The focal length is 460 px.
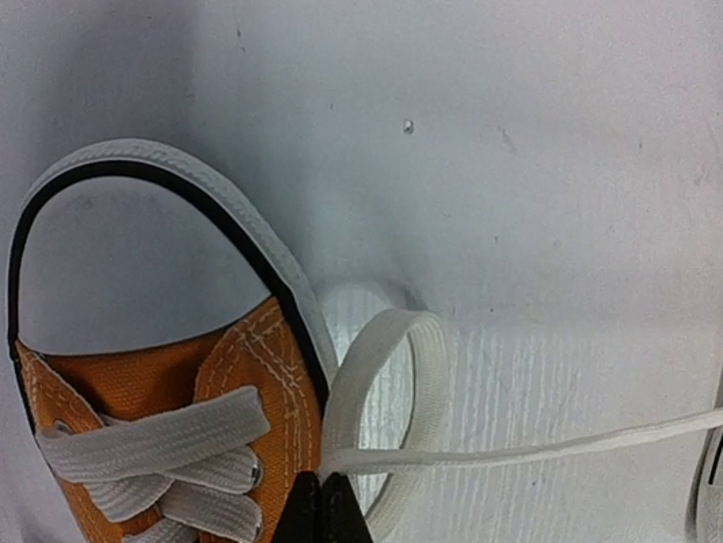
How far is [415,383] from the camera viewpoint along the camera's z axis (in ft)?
0.508

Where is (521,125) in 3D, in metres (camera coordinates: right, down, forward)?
(0.059, -0.052, 0.156)

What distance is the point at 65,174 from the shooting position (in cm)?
8.7

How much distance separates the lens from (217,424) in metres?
0.092

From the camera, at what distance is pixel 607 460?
186 millimetres

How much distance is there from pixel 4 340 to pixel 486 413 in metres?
0.173

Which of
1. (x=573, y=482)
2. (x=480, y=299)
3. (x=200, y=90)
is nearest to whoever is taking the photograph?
(x=200, y=90)

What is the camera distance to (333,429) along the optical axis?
0.381ft

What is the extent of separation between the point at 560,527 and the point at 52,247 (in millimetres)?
230

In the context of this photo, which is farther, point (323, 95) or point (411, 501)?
point (411, 501)

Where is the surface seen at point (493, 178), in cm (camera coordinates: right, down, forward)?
(4.6, -3.2, 15.5)

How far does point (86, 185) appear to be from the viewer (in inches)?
3.47

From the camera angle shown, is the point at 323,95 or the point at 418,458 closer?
the point at 323,95

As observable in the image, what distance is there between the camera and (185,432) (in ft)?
0.288

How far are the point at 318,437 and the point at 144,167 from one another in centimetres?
8.0

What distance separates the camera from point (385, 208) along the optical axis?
14.7 cm

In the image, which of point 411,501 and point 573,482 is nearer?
point 411,501

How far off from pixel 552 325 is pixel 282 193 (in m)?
0.111

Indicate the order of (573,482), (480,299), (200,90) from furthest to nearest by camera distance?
(573,482)
(480,299)
(200,90)

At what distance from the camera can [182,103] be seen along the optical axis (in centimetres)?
12.8

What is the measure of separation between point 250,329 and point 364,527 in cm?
5.1

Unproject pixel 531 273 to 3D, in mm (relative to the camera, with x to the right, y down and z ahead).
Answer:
(62, 1, 162)

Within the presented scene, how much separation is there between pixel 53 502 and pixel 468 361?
0.532 feet
